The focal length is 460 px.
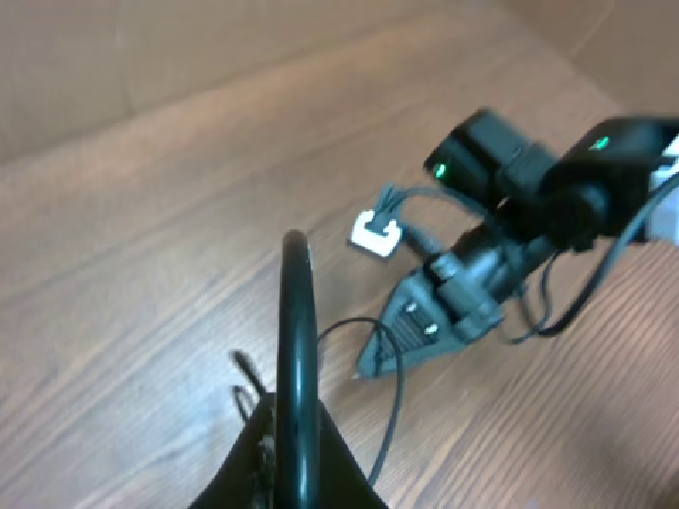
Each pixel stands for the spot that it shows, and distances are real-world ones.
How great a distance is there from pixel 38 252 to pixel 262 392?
10.97 inches

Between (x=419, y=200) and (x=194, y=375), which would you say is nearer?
(x=194, y=375)

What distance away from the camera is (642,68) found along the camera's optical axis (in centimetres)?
80.5

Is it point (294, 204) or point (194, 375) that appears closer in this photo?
point (194, 375)

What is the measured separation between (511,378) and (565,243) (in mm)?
255

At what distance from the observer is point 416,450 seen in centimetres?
47.2

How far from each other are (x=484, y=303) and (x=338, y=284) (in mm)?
228

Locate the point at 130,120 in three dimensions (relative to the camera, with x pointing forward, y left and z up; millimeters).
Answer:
(567, 268, 172)

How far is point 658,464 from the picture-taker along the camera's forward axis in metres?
0.54

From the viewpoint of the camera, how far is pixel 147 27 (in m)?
0.49

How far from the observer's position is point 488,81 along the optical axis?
792 mm

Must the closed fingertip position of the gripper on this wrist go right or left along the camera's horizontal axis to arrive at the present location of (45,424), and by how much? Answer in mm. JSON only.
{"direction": "left", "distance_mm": 255}

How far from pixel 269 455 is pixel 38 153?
583 mm

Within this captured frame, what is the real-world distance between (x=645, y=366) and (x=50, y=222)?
0.72 m

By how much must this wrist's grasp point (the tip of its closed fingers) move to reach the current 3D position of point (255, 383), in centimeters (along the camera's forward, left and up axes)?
(36.2, 7.6, -9.6)

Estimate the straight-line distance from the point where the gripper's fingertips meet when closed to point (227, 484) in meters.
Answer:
0.04

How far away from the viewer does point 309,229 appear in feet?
1.84

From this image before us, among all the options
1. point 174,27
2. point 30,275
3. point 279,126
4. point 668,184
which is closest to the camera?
point 668,184

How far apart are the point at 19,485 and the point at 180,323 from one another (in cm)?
19.3

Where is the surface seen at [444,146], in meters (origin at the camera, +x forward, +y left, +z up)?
(0.384, -0.085, 0.088)

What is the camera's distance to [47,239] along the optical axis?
467 millimetres

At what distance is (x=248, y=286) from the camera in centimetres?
50.6

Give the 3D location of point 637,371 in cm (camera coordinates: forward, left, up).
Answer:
(59.0, -36.1, -14.3)

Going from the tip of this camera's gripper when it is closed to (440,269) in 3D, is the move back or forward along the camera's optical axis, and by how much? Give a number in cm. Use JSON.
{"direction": "forward", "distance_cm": 24.4}

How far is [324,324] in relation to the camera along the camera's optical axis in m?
0.51

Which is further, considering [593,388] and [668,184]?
[593,388]

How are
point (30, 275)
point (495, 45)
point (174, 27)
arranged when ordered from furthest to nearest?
point (495, 45)
point (174, 27)
point (30, 275)
